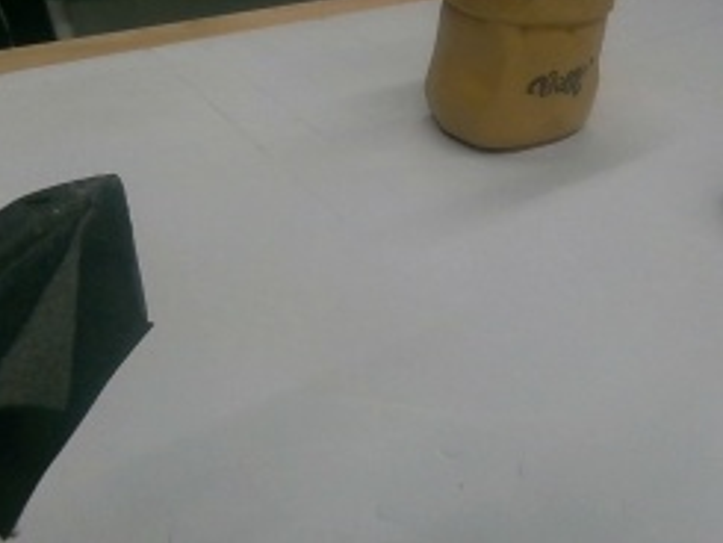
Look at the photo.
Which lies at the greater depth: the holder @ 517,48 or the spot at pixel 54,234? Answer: The holder @ 517,48
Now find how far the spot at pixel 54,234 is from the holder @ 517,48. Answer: ~231mm
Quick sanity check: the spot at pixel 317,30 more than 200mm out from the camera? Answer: Yes
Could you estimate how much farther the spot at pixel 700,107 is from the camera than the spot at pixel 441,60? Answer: ~44mm
